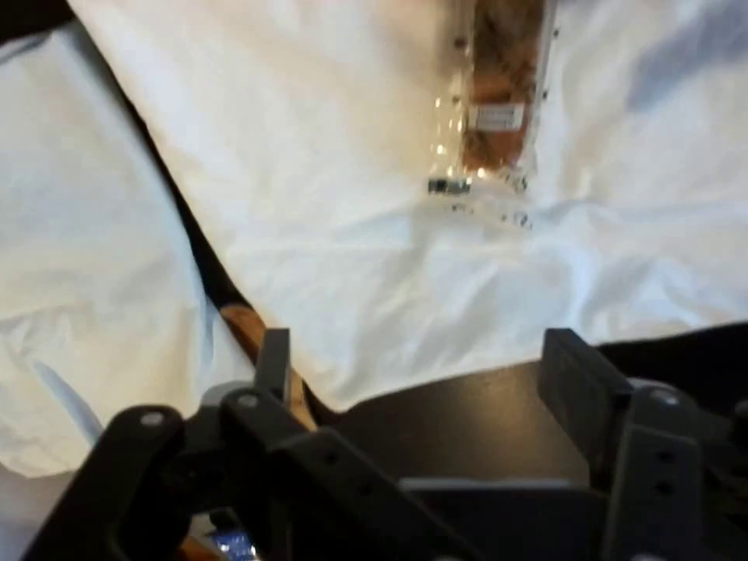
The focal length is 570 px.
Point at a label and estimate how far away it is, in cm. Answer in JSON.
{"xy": [495, 118], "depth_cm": 23.0}
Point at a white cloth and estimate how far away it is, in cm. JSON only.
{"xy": [648, 246], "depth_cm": 26.3}
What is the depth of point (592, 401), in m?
0.138
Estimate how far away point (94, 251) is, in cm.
31.4
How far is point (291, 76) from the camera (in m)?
0.248
